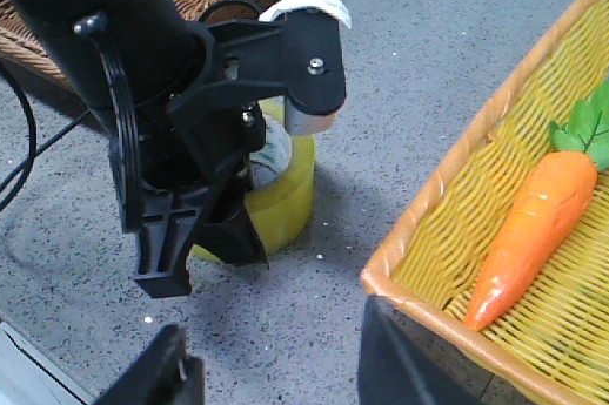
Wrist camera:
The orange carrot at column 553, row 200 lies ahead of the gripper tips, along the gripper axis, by 22.4 cm.
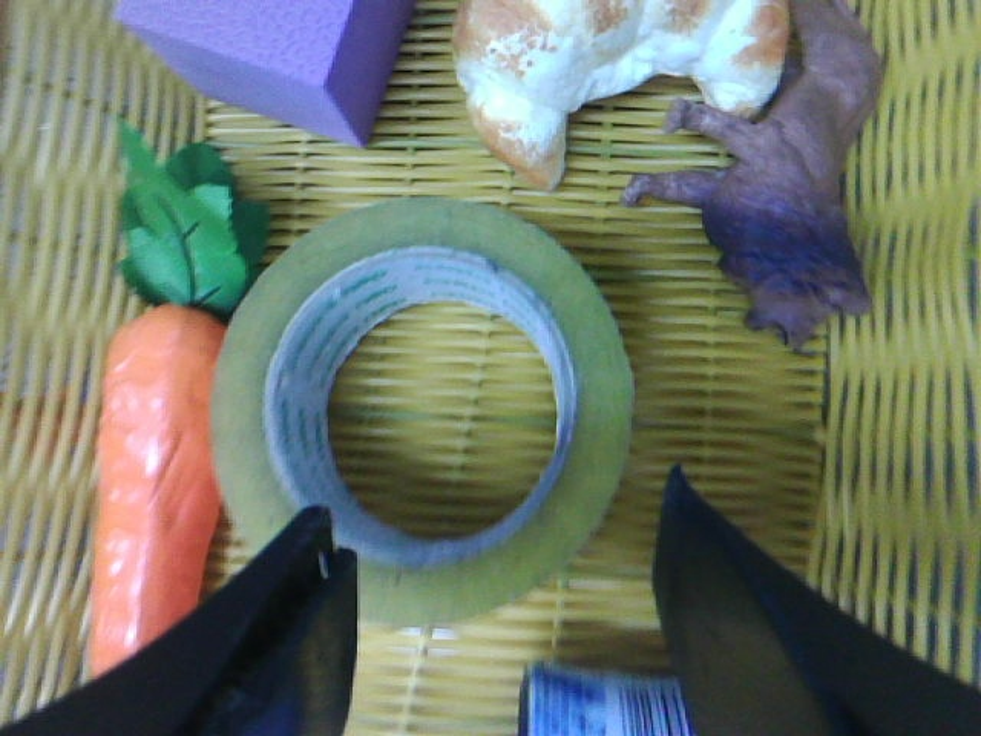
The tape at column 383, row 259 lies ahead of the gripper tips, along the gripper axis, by 10.5 cm.
